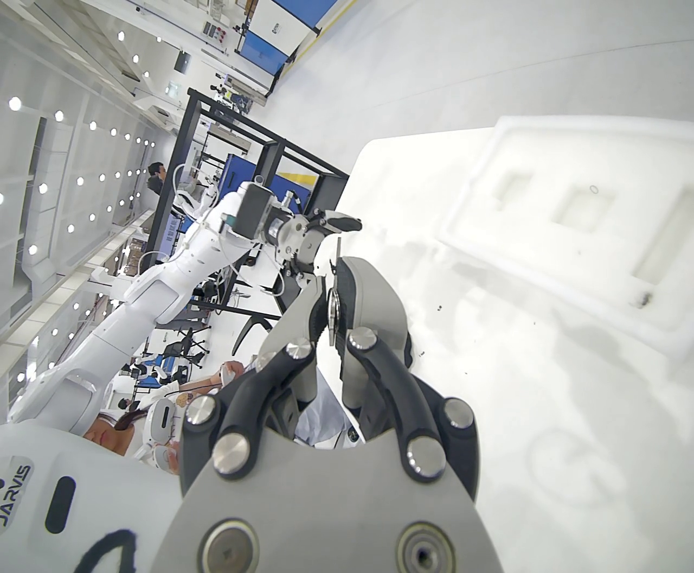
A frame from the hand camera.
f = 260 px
[request] Give me the range from the camera to the key at x=331, y=311. I need it in inches.
[reply] 4.5in
[request] How far is point x=355, y=125 from the key at x=331, y=311, in inches?
[reply] 92.8in
[request] What depth would a depth sensor at the camera report for point x=90, y=228, in inches?
[reply] 203.8in
[request] Can you tell me whether point x=538, y=360 or point x=209, y=220 is closer to the camera?
[reply] point x=538, y=360
[request] Measure point x=220, y=255 to point x=377, y=384, straight line. I need it in inches.
[reply] 19.8in
